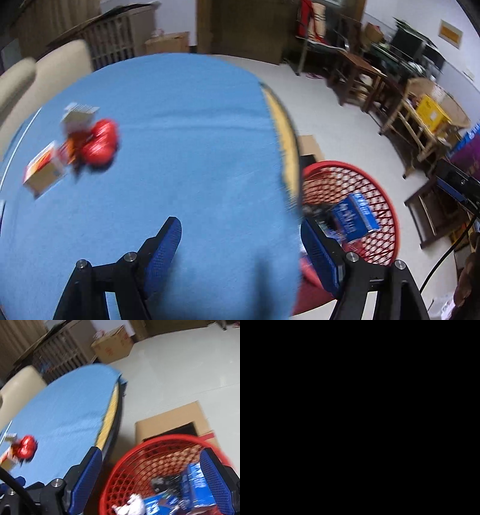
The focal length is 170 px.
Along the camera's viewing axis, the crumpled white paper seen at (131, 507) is 295 mm out.
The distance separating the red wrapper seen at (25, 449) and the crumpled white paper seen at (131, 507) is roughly 333 mm.
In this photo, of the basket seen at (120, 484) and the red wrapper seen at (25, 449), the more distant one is the red wrapper.
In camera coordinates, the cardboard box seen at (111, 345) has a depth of 2161 mm.
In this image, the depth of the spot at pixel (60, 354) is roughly 2186 mm.
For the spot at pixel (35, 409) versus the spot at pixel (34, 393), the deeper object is the spot at pixel (34, 393).
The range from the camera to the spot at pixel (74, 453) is 352 mm.
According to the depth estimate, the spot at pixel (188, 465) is 280 mm from the camera.
